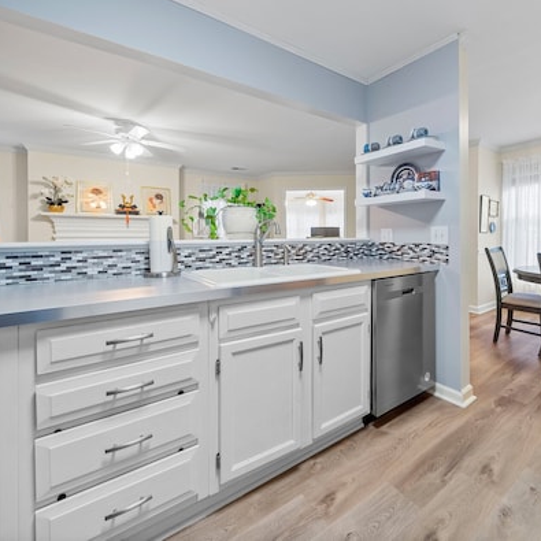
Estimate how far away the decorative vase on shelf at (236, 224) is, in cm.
188.0
